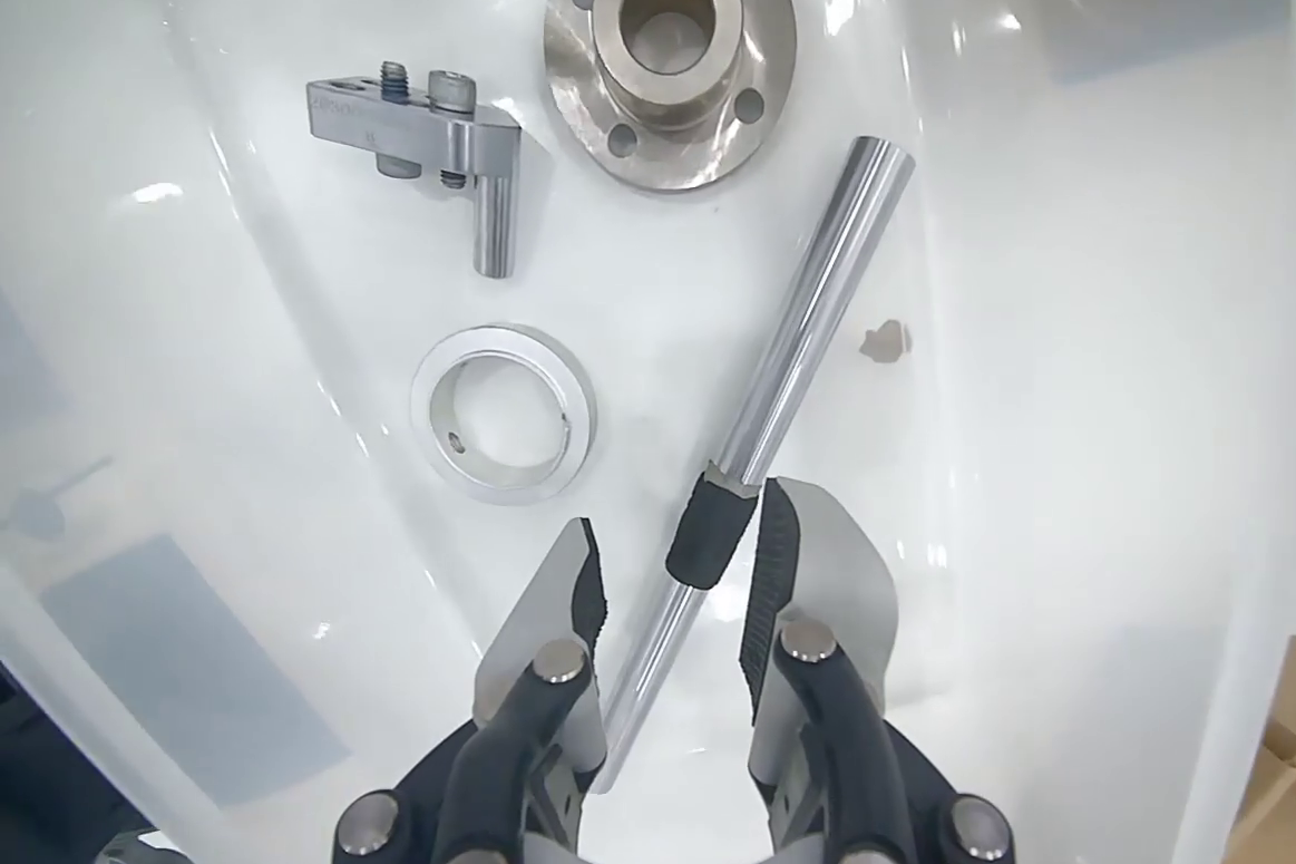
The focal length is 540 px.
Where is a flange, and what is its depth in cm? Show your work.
Pixel: (671, 27)
Endpoints: (545, 50), (795, 50)
Size in pixels = 795 - 545 = 250 px
True size: about 6.0 cm
Depth = focal length * true size / size in pixels = 540 * 6.0 / 250 = 13.0 cm
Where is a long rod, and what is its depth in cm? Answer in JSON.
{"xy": [874, 178], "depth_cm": 13.0}
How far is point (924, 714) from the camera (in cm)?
21.1
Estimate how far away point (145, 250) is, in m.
0.142
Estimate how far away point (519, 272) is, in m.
0.148
